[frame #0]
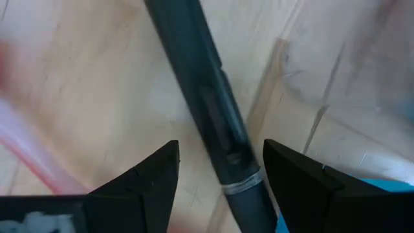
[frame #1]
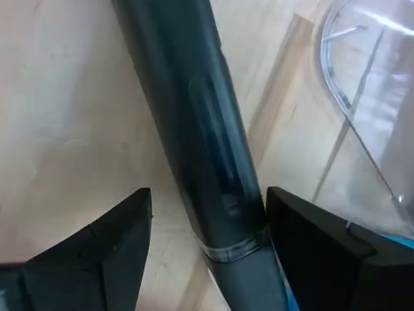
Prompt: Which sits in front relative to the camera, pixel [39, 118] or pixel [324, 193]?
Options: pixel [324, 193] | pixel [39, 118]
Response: pixel [39, 118]

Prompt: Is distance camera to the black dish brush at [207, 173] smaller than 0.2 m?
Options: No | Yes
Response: Yes

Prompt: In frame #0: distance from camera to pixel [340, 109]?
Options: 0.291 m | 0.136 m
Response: 0.136 m

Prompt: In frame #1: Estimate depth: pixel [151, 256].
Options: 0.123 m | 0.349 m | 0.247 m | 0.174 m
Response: 0.123 m

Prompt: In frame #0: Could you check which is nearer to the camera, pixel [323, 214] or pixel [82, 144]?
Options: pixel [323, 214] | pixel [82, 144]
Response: pixel [323, 214]

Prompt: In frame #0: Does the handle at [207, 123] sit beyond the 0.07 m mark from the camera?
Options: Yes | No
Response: Yes

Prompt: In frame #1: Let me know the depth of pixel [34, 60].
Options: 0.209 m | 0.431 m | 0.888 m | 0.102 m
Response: 0.102 m

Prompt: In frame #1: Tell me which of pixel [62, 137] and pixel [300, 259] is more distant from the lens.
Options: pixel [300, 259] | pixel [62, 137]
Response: pixel [62, 137]

